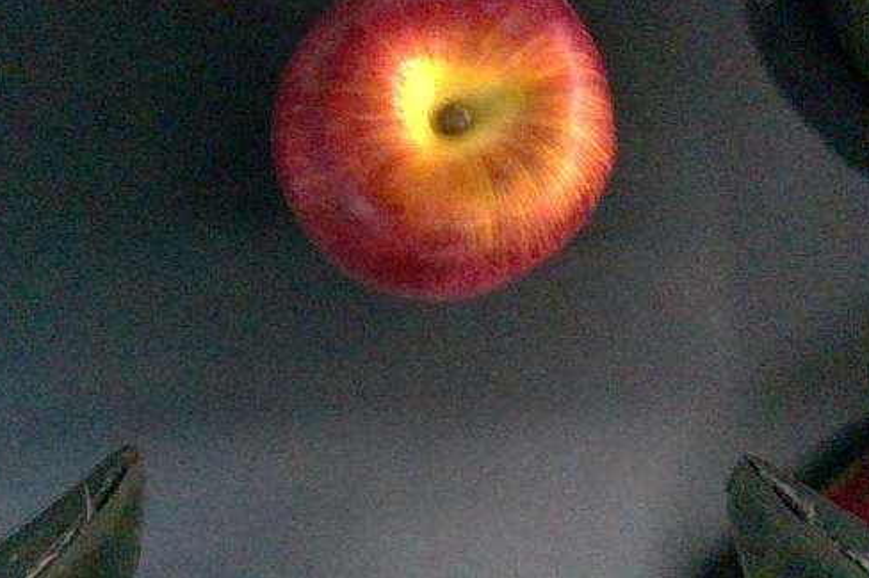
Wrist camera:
end effector line-up move for the apple at (442, 136) ... right 0.5 centimeters; up 2.9 centimeters
approach-axis distance from fingertips to the apple at (442, 136) ... 7.1 centimeters
